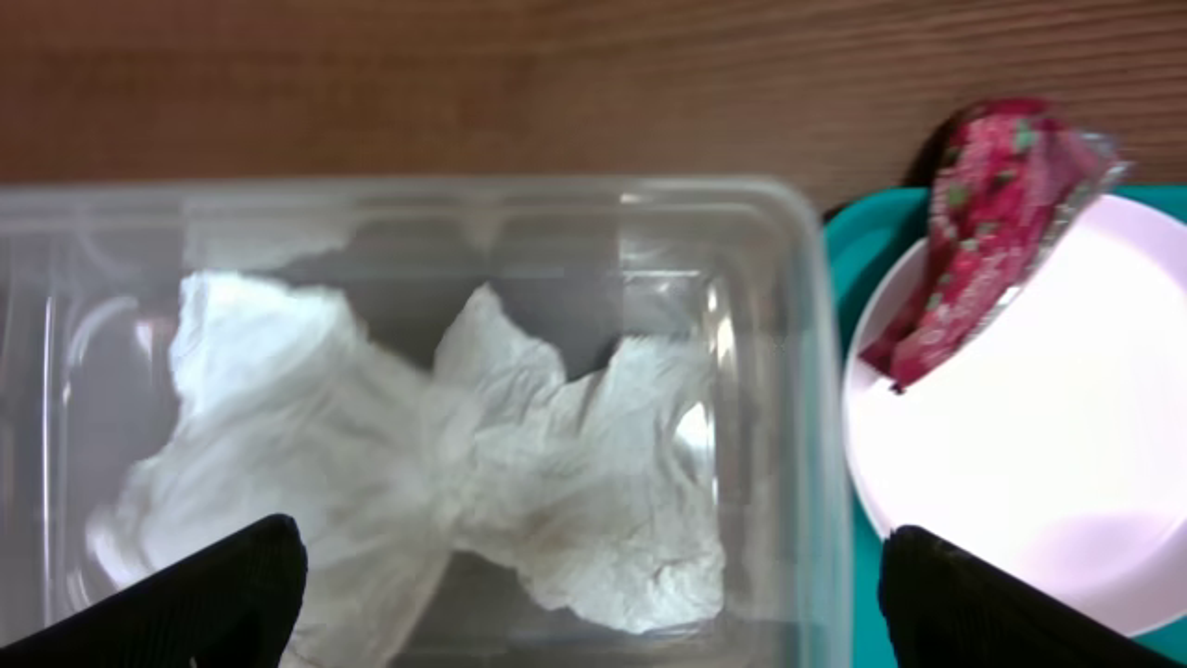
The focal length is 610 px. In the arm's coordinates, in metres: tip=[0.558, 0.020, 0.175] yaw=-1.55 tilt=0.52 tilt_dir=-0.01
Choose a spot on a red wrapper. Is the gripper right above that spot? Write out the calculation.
Red wrapper: at (1028, 169)
Spot straight below the gripper: (586, 441)
Offset right in the picture ~ 0.176 m
Offset up in the picture ~ 0.110 m
Picture right, in the arm's axes = (cos(yaw), sin(yaw)) = (cos(-1.55), sin(-1.55)) = (0.021, -1.000)
Picture up, in the arm's axes = (-sin(yaw), cos(yaw)) = (1.000, 0.021)
Move = offset right * picture right + offset up * picture up = 0.176 * (0.021, -1.000) + 0.110 * (1.000, 0.021) = (0.114, -0.174) m
New position = tip + move = (0.558, 0.020) + (0.114, -0.174) = (0.672, -0.154) m
Length of the move = sqrt(0.114**2 + (-0.174)**2) = 0.208 m
Lined up (within 0.02 m)? 0.208 >= 0.02, so no
